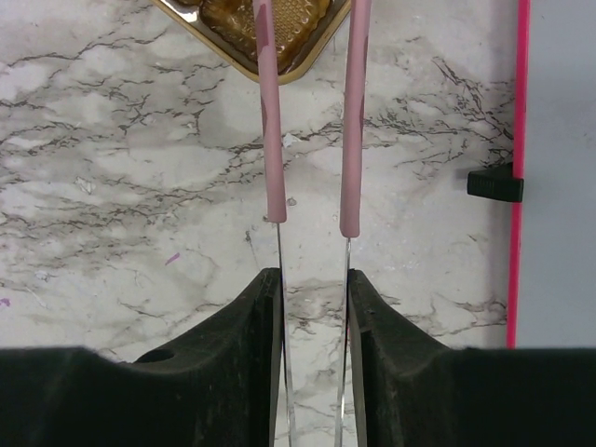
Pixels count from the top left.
the black clip side-to-side offset from the jaws (inches; use signs: + is right) = 4
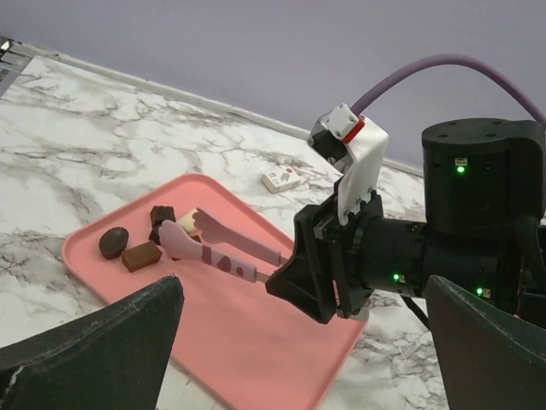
the pink tray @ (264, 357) side-to-side offset from the jaws (inches; count right as positive) = -2
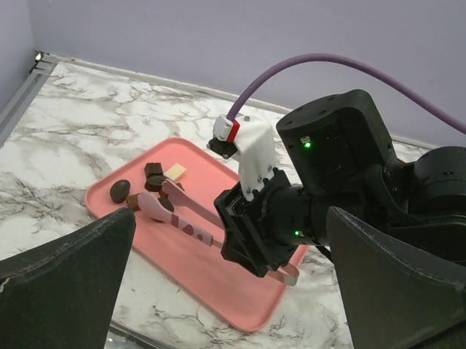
the pink tweezers side-to-side offset from the jaws (inches; use signs: + is right) = 2
